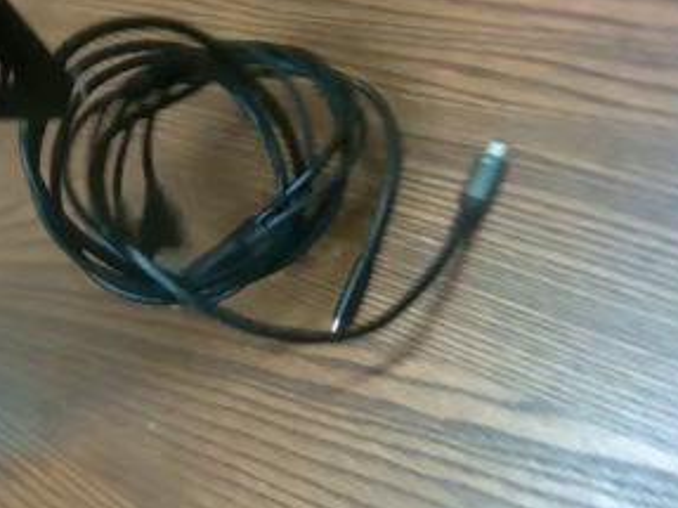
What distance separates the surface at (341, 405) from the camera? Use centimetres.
~33.2 centimeters

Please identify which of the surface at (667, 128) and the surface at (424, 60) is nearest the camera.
The surface at (667, 128)

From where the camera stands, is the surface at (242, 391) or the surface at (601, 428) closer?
The surface at (601, 428)

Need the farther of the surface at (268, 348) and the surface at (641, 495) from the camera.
The surface at (268, 348)

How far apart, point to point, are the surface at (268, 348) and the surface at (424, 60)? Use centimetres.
~14.9 centimeters

